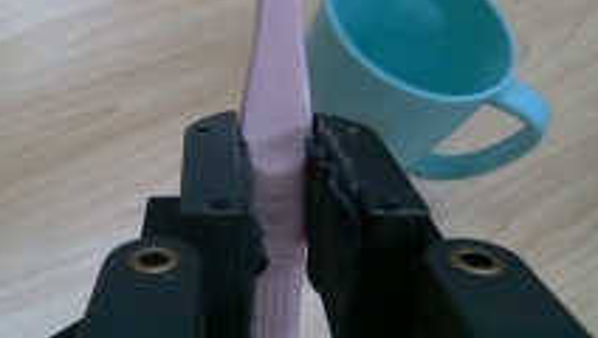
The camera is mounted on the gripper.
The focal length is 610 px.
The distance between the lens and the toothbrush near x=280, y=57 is 0.096 m.
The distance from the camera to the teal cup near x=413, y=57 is 0.332 m.
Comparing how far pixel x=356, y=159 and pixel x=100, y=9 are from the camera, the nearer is pixel x=356, y=159.
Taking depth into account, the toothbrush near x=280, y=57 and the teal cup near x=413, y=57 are 0.247 m apart.
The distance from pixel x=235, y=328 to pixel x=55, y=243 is 0.217 m.
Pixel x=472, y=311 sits 0.069 m from the camera.
